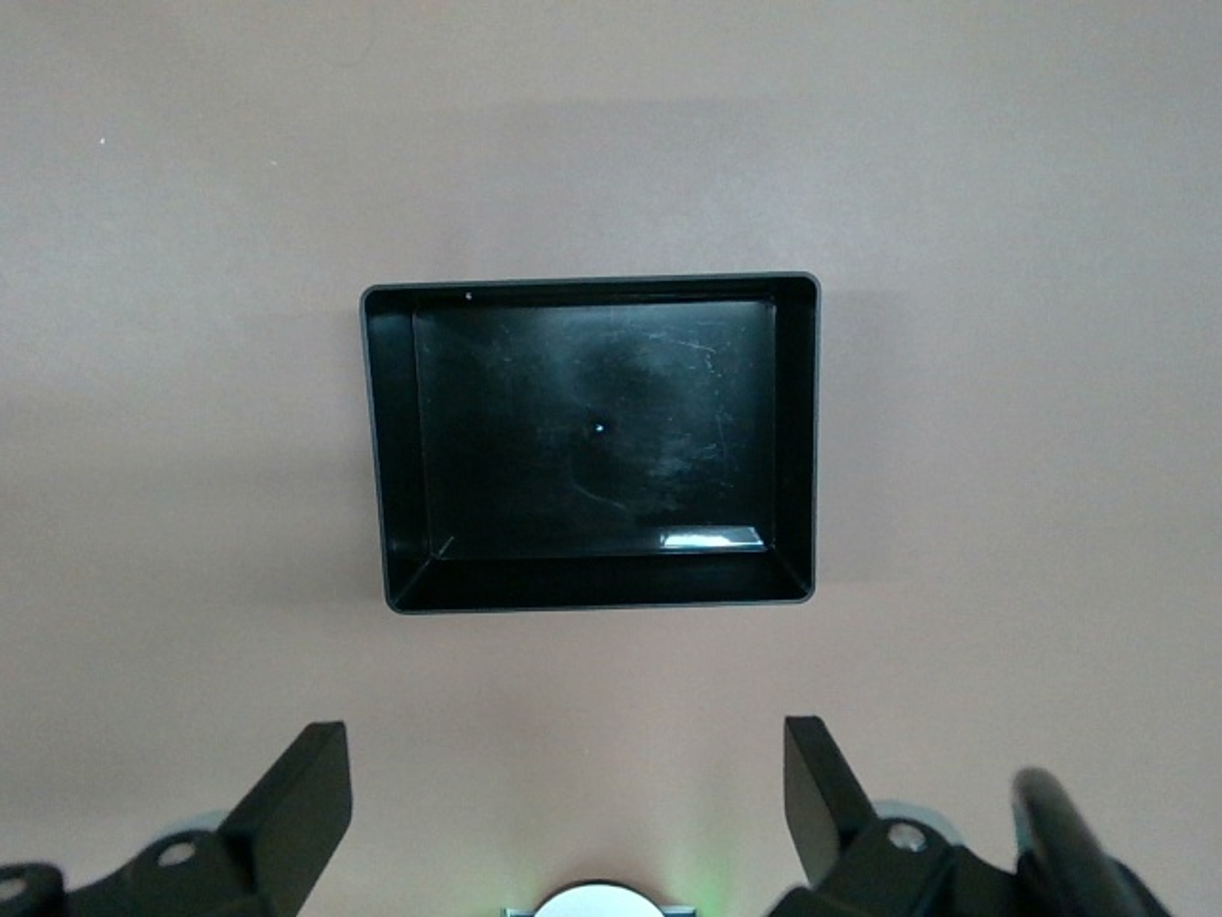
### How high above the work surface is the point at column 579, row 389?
About 0.0 centimetres

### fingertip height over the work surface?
About 47.3 centimetres

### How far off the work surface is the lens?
About 62.2 centimetres

